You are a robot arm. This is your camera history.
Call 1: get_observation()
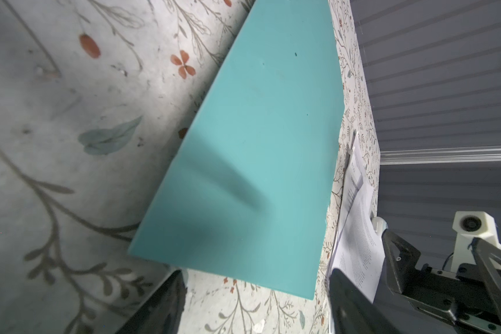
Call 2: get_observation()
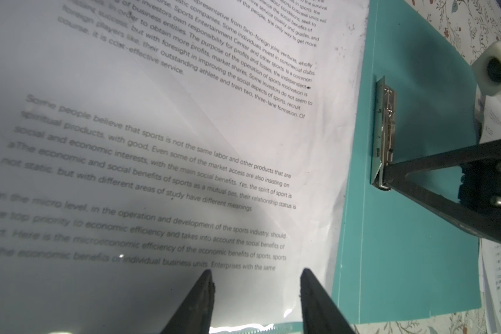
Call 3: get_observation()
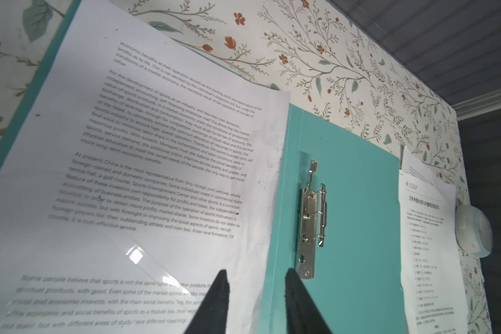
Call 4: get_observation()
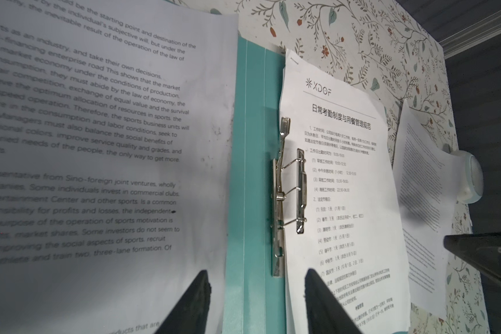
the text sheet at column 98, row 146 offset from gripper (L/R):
4 in to the left.
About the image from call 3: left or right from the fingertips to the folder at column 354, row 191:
Right.
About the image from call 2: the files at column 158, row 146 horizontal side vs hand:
Left.
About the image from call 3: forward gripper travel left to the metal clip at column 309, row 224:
5 in.
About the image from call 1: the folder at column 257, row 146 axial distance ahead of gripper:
3 in.
